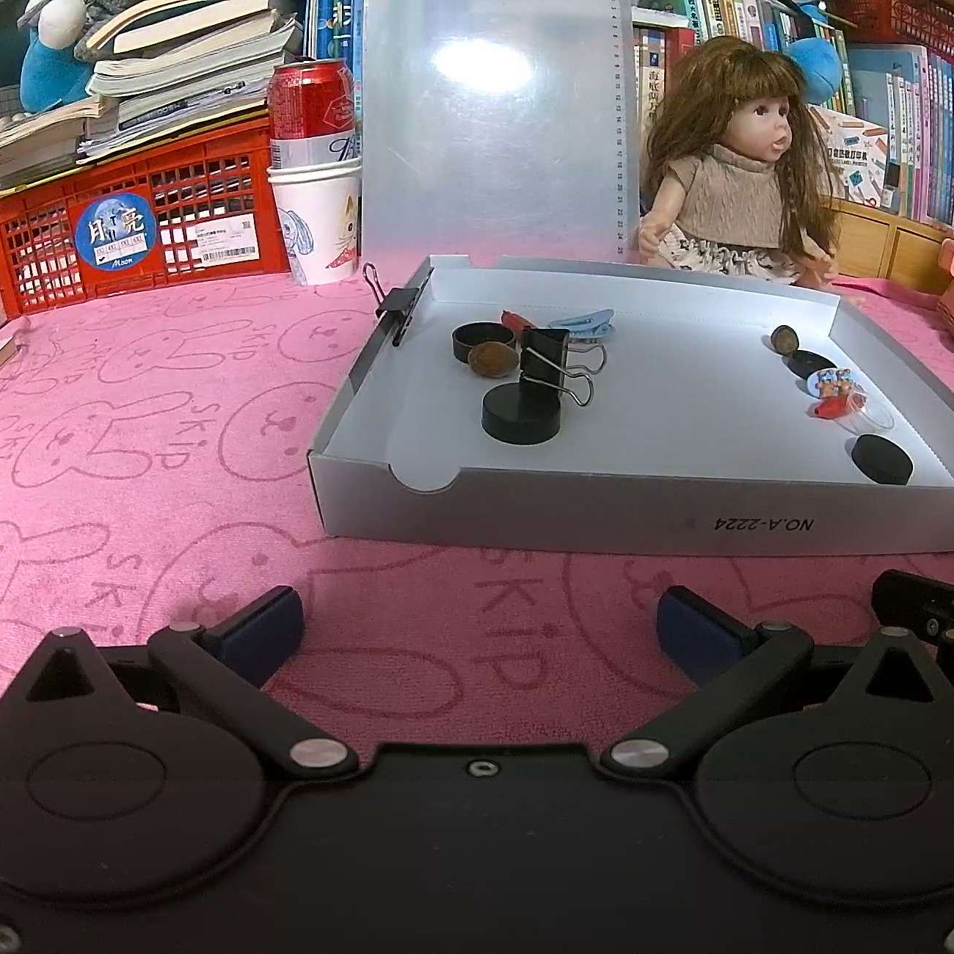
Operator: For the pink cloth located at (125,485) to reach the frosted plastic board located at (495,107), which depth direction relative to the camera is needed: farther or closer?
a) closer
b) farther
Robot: b
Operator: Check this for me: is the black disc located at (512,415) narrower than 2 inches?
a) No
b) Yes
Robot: b
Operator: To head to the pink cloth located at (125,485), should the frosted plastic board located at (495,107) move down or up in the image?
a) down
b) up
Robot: a
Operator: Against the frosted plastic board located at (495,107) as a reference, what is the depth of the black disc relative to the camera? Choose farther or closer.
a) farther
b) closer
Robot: b
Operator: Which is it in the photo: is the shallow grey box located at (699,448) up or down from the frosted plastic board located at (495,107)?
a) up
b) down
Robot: b
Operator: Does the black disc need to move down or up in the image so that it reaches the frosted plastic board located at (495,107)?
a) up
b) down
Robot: a
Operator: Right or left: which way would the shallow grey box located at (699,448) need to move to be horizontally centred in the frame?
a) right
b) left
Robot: b
